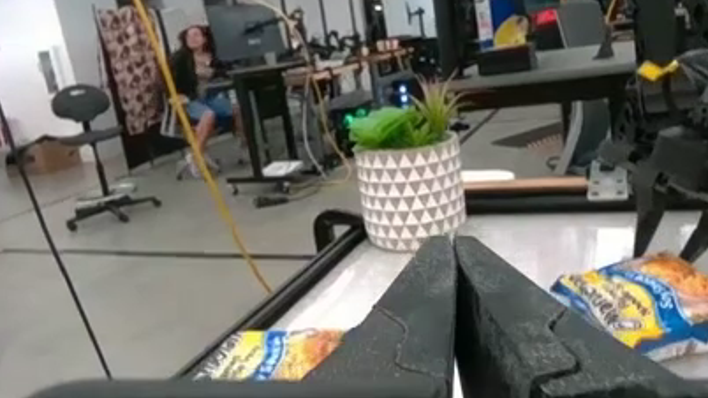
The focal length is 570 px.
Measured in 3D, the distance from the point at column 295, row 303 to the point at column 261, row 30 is 4.24 m.
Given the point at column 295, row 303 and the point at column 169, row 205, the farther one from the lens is the point at column 169, row 205.
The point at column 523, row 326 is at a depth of 0.07 m.
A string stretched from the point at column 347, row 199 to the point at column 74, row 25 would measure 3.72 m.
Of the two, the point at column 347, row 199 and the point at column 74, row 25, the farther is the point at column 74, row 25.
